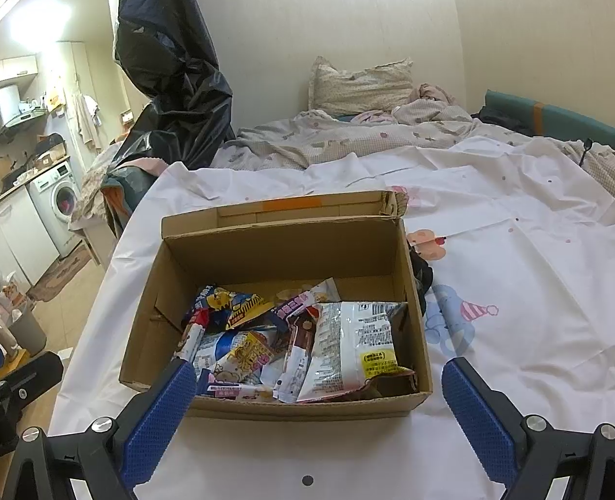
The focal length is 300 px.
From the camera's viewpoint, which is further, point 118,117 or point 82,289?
point 118,117

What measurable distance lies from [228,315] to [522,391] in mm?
334

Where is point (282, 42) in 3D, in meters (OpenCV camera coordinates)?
(-0.147, -1.152, 1.371)

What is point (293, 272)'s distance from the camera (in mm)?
377

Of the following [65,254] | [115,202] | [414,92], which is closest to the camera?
[115,202]

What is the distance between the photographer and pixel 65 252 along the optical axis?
7.009ft

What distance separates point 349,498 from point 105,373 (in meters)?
0.38

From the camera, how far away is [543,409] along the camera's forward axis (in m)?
0.20

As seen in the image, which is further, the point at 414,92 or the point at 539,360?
the point at 414,92

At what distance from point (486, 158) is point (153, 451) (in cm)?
83.2

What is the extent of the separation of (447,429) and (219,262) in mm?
320

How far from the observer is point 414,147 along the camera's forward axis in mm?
831

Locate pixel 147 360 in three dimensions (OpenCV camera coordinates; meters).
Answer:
(-0.173, 0.114, 0.272)

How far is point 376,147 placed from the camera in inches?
35.56

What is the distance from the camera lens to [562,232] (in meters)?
0.41

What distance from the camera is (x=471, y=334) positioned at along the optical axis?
0.30 m

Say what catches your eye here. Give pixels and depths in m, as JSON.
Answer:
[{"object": "dark cloth", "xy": [420, 268], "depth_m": 0.390}, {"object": "white bag", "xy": [356, 341], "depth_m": 0.229}, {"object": "open cardboard box", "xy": [281, 247], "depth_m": 0.343}]

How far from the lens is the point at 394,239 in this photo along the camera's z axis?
0.32m
